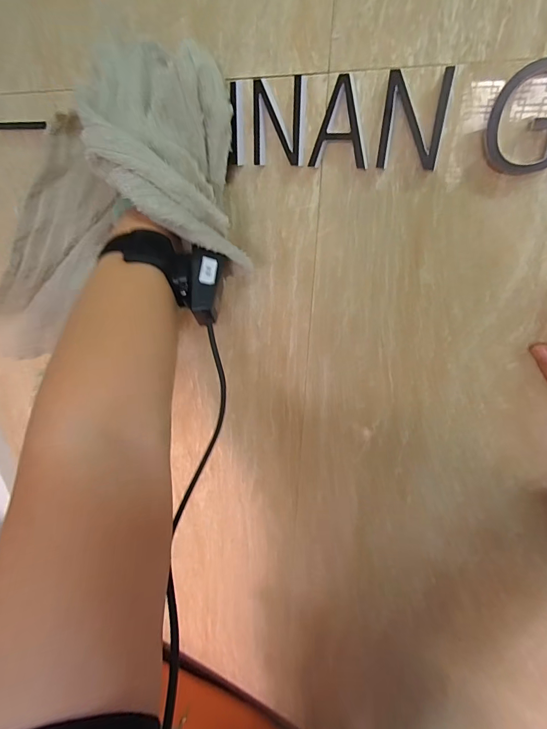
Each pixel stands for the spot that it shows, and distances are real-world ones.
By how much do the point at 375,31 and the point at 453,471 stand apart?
40.5 cm

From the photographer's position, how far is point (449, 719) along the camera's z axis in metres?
0.596

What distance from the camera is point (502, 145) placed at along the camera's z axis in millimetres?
268

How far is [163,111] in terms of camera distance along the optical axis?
0.307 m

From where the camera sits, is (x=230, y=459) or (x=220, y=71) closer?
(x=220, y=71)

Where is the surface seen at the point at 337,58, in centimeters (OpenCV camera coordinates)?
(5.0, -23.8, 28.6)

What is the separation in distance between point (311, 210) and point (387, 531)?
0.405 metres

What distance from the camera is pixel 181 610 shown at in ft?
2.652

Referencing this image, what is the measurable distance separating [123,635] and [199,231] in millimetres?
278

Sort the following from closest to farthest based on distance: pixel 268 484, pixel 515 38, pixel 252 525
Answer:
pixel 515 38 < pixel 268 484 < pixel 252 525

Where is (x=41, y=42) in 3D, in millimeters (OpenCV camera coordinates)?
(-242, -336, 381)

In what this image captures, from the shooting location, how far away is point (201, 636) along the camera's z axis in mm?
845

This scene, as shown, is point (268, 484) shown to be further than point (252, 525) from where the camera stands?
No

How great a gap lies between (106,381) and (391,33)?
0.317 m

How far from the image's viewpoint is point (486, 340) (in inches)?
13.16

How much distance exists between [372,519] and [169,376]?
0.351 metres

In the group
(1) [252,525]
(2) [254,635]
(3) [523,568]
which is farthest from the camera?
(2) [254,635]

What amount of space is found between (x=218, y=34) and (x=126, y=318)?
0.856 ft

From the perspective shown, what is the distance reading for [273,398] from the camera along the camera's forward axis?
47.8cm

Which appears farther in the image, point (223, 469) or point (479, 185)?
point (223, 469)

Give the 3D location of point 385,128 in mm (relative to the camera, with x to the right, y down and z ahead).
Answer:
(87, -183, 286)

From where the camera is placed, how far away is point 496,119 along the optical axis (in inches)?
10.07

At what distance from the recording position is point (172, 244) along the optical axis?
0.323 meters
